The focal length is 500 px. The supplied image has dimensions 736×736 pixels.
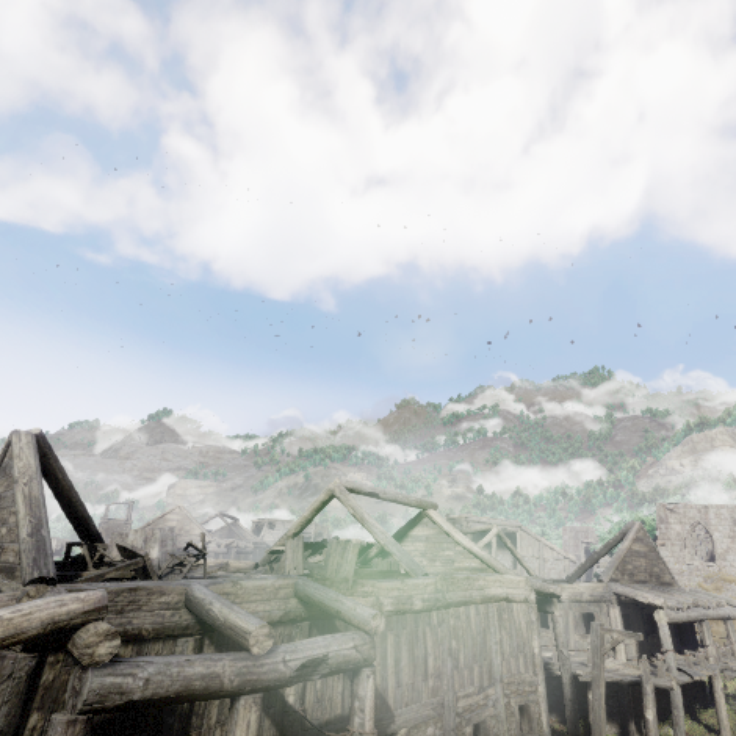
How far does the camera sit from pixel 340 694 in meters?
10.3

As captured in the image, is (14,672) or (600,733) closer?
(14,672)

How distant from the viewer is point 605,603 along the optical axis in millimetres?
20366

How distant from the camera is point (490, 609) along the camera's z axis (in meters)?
14.5

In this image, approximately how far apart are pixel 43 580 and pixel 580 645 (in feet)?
69.5

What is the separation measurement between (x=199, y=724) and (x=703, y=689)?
27.7 metres

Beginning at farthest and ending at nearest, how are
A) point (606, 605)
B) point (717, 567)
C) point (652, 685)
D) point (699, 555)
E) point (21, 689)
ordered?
point (699, 555) > point (717, 567) > point (606, 605) > point (652, 685) > point (21, 689)

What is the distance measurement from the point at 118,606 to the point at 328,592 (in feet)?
11.8

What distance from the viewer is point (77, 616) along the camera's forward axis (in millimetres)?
6240

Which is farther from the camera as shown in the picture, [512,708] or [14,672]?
[512,708]

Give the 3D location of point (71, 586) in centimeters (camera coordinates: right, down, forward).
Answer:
(-473, 361, 835)

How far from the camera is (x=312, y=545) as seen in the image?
64.3ft

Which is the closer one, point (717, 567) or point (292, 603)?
point (292, 603)

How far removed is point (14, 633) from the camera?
19.1 feet

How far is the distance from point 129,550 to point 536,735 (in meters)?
13.3

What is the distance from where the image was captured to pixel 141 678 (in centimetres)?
624

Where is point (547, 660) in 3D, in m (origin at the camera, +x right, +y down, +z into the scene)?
(7.59, 12.42, 19.55)

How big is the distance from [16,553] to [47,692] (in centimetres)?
269

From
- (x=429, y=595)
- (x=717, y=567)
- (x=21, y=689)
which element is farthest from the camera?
(x=717, y=567)

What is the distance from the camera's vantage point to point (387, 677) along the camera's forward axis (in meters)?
11.4

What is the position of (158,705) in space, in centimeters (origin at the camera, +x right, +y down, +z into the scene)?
(-262, 435, 635)

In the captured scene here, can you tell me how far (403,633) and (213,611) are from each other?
19.2ft

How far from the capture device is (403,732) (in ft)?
36.4
